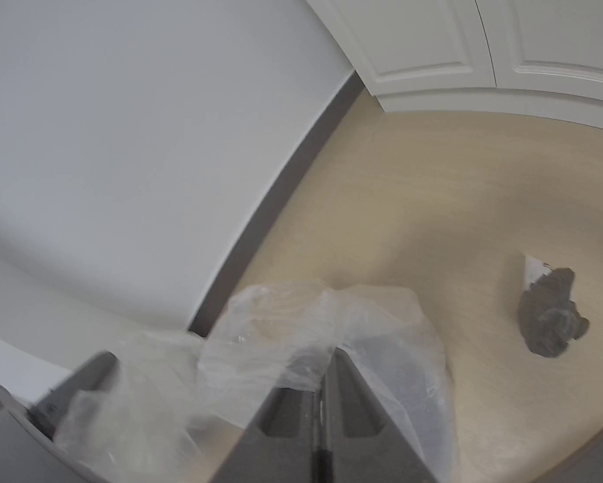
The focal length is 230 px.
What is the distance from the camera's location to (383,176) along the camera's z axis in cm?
59.1

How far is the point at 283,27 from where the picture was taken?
588 mm

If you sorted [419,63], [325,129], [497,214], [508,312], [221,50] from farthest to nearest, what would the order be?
[325,129] > [221,50] > [419,63] > [497,214] > [508,312]

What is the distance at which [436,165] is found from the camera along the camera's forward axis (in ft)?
1.609

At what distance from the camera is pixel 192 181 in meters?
0.633

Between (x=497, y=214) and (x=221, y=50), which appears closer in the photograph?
(x=497, y=214)

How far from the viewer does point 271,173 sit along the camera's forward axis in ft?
2.540

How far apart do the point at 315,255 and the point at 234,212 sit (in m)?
0.317

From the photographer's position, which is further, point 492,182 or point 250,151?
point 250,151

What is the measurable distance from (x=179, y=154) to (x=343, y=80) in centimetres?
70.2

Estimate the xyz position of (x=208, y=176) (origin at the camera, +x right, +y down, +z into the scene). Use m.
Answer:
(-0.289, -0.197, 0.655)

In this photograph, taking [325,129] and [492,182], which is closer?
[492,182]

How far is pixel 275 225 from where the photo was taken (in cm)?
83.6

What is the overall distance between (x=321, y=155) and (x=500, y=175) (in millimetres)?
618

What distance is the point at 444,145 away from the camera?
1.626 ft

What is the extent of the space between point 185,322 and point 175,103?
2.348 ft

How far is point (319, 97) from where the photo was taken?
76.7 cm

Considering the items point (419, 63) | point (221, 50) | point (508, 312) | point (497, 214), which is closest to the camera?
point (508, 312)

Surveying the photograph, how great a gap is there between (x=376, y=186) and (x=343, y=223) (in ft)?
0.457

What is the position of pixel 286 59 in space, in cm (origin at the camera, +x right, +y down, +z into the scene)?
(-6.1, -62.5, 64.6)

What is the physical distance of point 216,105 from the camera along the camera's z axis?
58.9 cm

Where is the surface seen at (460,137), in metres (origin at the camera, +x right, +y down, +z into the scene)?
(0.413, -0.269, 0.470)

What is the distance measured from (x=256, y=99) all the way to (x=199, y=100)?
18.7 centimetres
